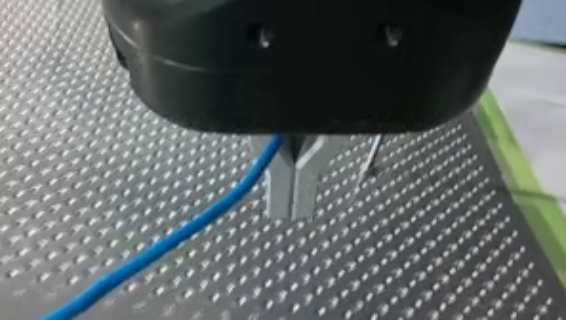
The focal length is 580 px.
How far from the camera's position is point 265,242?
0.469 meters

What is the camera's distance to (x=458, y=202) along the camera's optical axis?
577mm

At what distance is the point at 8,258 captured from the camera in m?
0.397

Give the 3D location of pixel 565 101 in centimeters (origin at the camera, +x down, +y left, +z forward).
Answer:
(-8.2, -40.2, 85.9)

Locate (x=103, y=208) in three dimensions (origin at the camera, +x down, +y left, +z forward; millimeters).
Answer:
(39, 143, 456)

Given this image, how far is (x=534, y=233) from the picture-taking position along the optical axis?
56.7 cm

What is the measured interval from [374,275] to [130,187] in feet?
0.705

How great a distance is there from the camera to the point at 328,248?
18.93 inches

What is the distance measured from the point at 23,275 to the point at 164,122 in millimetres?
226

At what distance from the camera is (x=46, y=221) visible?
431mm

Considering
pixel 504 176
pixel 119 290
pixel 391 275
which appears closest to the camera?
pixel 119 290

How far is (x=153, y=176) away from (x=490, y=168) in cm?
36.7

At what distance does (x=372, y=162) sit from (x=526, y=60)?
494 mm

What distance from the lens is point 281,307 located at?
16.50 inches

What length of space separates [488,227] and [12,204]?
42.0cm

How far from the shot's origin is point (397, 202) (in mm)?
554

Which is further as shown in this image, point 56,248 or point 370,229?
point 370,229

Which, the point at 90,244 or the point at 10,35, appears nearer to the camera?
the point at 90,244

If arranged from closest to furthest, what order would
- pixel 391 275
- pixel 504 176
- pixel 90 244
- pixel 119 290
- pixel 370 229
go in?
pixel 119 290 < pixel 90 244 < pixel 391 275 < pixel 370 229 < pixel 504 176

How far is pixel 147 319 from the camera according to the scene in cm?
38.3

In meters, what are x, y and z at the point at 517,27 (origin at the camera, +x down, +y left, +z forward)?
(-0.231, -0.408, 1.048)

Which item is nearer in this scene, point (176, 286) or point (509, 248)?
point (176, 286)

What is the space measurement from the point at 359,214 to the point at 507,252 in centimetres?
13.8
